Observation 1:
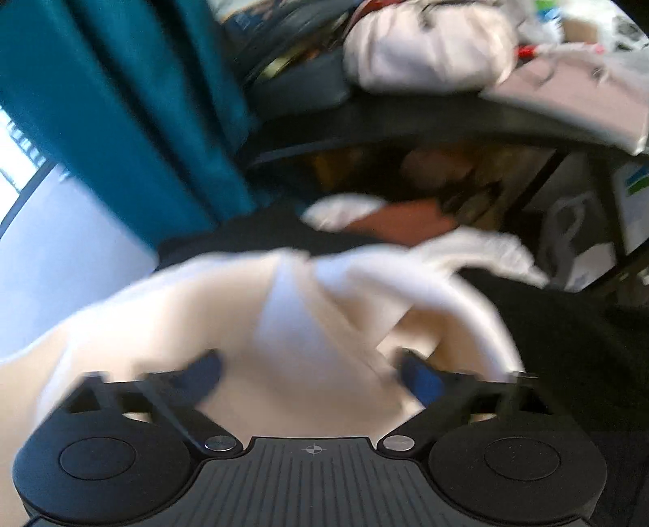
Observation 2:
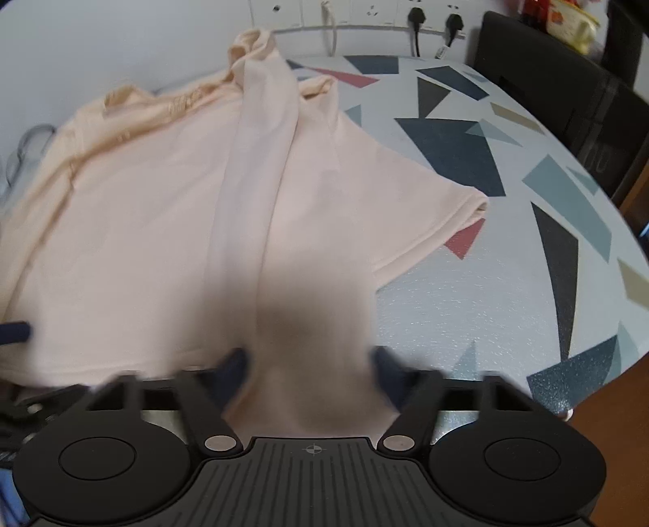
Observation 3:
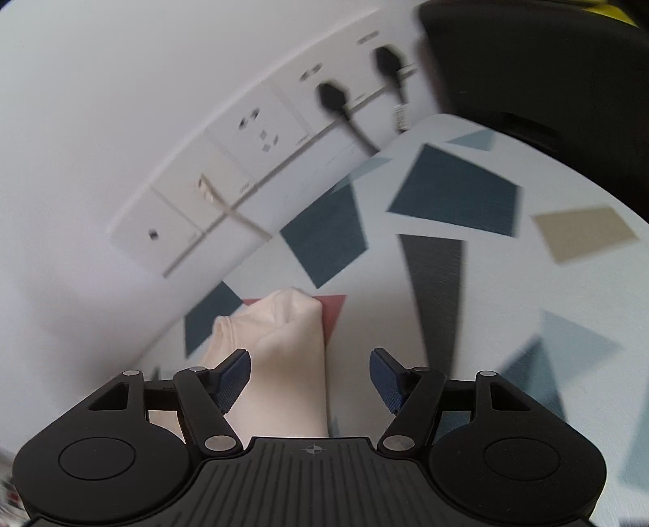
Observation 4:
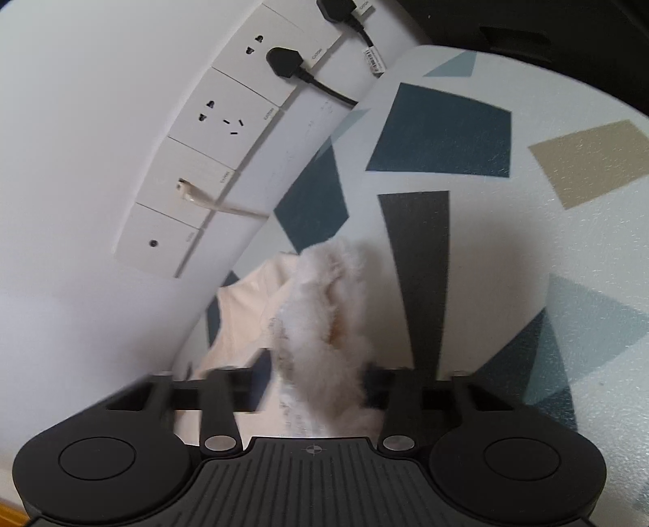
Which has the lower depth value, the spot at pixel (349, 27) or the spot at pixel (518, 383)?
The spot at pixel (518, 383).
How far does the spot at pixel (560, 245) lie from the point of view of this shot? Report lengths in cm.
11.3 cm.
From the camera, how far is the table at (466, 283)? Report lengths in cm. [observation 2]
18.8 cm.
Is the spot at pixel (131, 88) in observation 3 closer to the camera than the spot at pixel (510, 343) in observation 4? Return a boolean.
False
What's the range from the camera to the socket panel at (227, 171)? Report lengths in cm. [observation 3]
31.0 cm.
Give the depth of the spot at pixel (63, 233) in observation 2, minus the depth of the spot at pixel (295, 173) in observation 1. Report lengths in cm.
-21.0 cm.
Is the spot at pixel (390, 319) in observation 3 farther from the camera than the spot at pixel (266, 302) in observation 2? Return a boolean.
True
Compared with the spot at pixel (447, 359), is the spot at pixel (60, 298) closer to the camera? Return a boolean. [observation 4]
False
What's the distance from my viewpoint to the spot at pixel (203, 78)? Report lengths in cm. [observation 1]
29.2 cm.
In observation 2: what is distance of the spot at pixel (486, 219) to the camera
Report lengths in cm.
21.8 cm.
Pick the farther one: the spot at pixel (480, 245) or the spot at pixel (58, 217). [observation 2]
The spot at pixel (58, 217).
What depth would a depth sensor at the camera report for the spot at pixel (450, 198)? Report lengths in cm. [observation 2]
22.4 cm.
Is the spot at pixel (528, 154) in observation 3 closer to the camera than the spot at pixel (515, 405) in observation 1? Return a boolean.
False
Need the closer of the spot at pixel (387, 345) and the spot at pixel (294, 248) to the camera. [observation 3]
The spot at pixel (387, 345).
